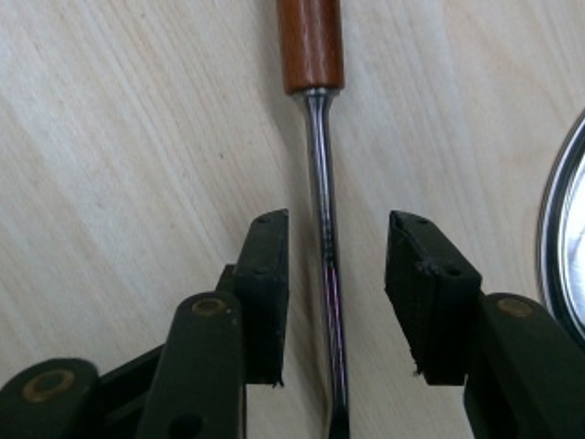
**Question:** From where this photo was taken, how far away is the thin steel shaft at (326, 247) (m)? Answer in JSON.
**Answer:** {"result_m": 0.10}

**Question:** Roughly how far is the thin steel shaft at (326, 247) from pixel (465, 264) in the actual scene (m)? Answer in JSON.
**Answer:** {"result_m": 0.03}

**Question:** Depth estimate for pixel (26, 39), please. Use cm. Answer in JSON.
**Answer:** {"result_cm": 11}

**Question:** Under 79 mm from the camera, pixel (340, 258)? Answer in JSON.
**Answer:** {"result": false}

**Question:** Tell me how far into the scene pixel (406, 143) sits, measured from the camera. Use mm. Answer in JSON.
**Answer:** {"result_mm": 133}

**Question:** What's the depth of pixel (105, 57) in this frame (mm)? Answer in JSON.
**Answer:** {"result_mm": 116}

